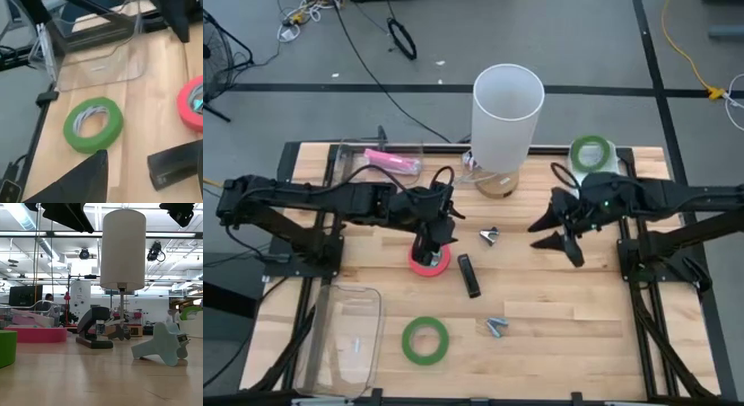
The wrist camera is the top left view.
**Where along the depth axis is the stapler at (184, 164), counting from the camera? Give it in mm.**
350 mm.

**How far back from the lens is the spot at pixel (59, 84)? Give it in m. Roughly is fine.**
0.67 m.

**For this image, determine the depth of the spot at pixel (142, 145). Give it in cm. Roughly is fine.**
45 cm.

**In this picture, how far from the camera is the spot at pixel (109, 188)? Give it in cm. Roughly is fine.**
42 cm.

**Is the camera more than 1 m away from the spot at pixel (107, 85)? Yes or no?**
No.

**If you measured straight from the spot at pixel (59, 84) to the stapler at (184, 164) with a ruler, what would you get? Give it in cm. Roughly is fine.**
41 cm.

